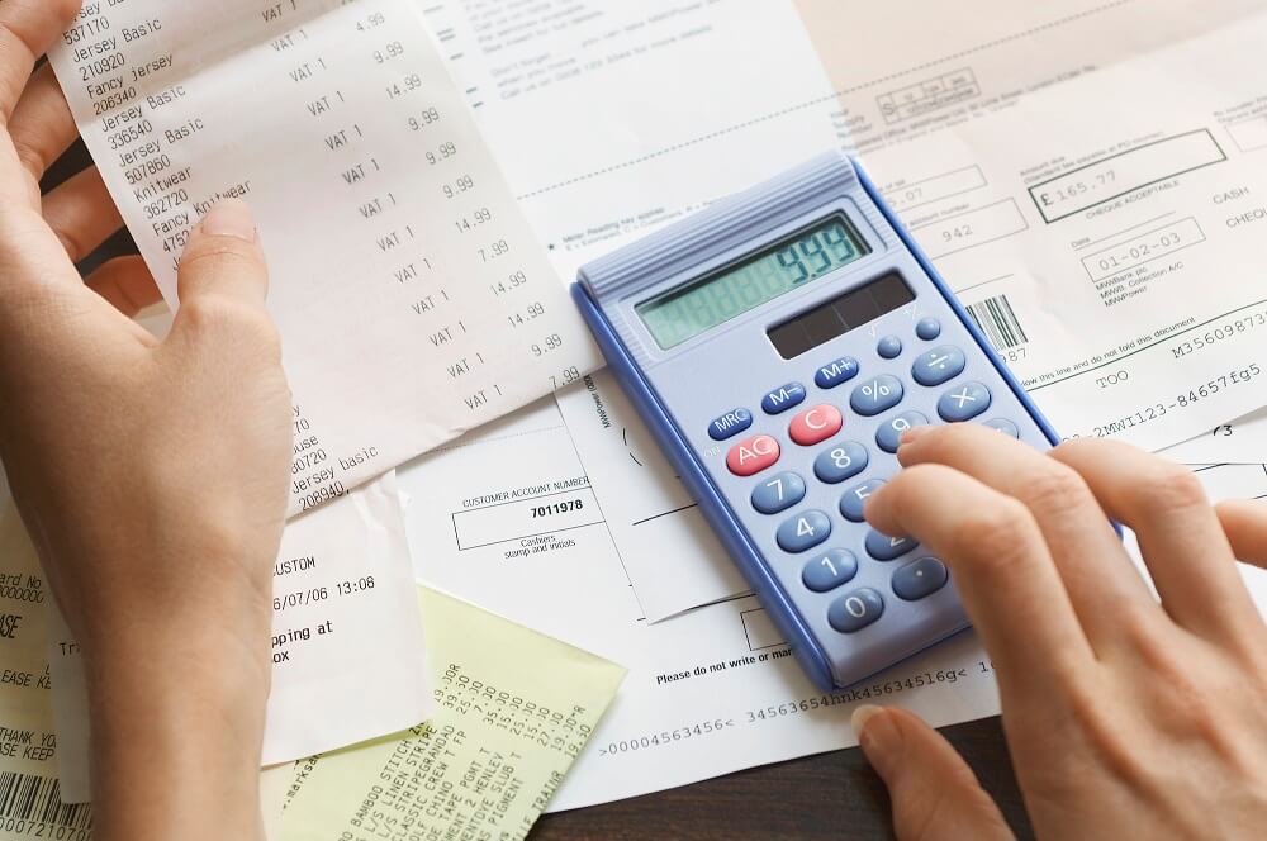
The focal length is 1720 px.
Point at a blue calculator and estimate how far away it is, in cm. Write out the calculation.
Pixel: (805, 398)
Edge pixels: (736, 196), (900, 660)
Span in the image = √((900 - 736)² + (660 - 196)²) = 492 px
Physical span ≈ 11.5 cm
Distance from the camera = focal length × physical span / span in the image = 1720 × 11.5 / 492 = 40.2 cm
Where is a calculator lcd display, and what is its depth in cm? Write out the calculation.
Pixel: (751, 281)
Edge pixels: (648, 329), (858, 236)
Span in the image = √((858 - 648)² + (329 - 236)²) = 230 px
Physical span ≈ 5.6 cm
Distance from the camera = focal length × physical span / span in the image = 1720 × 5.6 / 230 = 41.9 cm
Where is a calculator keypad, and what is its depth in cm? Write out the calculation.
Pixel: (845, 459)
Edge pixels: (807, 603), (924, 317)
Span in the image = √((924 - 807)² + (603 - 317)²) = 309 px
Physical span ≈ 7.1 cm
Distance from the camera = focal length × physical span / span in the image = 1720 × 7.1 / 309 = 39.5 cm
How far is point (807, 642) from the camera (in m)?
0.381
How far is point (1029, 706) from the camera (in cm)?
34.7
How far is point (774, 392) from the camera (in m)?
0.403
